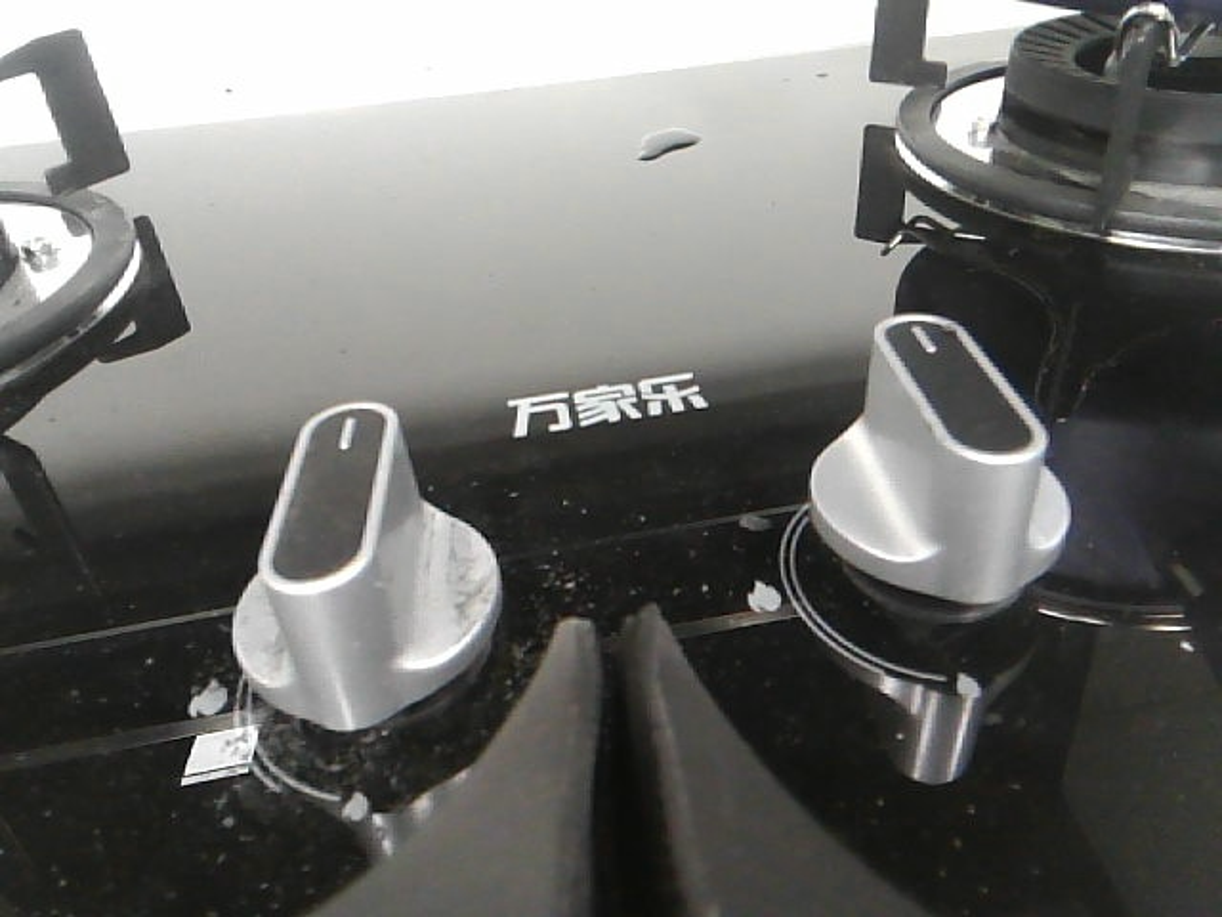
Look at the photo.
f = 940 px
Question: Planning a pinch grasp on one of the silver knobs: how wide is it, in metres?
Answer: 0.039m.

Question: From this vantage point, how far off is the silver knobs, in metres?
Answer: 0.130m.

